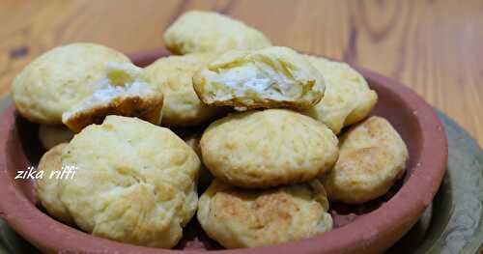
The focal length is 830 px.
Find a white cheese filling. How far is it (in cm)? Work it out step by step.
Position in the image: (255, 83)
Edge pixels: (211, 78), (301, 89)
Apparent span = √((301 - 211)² + (89 - 78)²) = 91 px
Real span ≈ 4.3 cm
Distance from the camera = focal length · real span / apparent span = 830 · 4.3 / 91 = 39.2 cm
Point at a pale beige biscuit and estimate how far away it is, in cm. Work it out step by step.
Position in the image: (130, 182)
Edge pixels: (63, 151), (194, 211)
Apparent span = √((194 - 63)² + (211 - 151)²) = 144 px
Real span ≈ 6.4 cm
Distance from the camera = focal length · real span / apparent span = 830 · 6.4 / 144 = 36.9 cm
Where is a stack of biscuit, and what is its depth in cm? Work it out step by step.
Position in the image: (217, 138)
Edge pixels: (17, 109), (406, 150)
Apparent span = √((406 - 17)² + (150 - 109)²) = 391 px
Real span ≈ 18.2 cm
Distance from the camera = focal length · real span / apparent span = 830 · 18.2 / 391 = 38.6 cm
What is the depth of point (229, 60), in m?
0.39
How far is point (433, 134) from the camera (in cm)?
41.7
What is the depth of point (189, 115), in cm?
40.9
